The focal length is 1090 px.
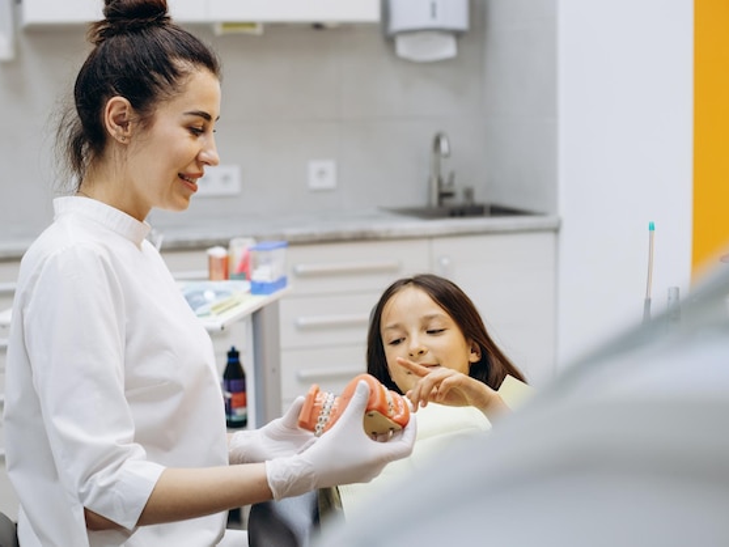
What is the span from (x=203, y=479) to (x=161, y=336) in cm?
21

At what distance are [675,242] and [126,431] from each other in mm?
2424

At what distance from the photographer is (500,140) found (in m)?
4.43

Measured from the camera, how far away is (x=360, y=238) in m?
3.80

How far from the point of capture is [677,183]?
3.42m

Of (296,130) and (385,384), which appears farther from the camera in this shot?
(296,130)

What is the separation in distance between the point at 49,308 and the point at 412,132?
3.23 m

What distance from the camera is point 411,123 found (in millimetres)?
4461

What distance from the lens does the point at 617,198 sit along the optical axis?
3682mm

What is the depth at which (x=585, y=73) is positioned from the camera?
382 cm

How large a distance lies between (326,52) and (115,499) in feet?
10.5

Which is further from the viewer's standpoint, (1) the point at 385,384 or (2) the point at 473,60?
(2) the point at 473,60

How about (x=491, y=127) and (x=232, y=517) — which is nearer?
(x=232, y=517)

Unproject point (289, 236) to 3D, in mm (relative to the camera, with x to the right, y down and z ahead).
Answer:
(-255, -127, 3721)

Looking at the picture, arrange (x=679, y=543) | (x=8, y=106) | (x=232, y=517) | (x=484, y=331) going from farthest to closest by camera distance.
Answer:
(x=8, y=106) → (x=232, y=517) → (x=484, y=331) → (x=679, y=543)

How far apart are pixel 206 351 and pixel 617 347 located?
1.29 metres

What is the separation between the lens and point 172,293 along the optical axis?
1565 mm

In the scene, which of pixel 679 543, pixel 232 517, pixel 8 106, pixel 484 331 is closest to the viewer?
pixel 679 543

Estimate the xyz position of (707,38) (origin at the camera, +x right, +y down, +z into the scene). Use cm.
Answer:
(103, -71, 330)

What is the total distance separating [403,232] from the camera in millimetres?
3819

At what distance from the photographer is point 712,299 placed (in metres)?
0.29

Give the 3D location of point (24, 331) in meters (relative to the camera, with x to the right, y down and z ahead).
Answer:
(-0.44, 0.08, 1.40)

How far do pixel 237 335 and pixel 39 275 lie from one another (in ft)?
7.83
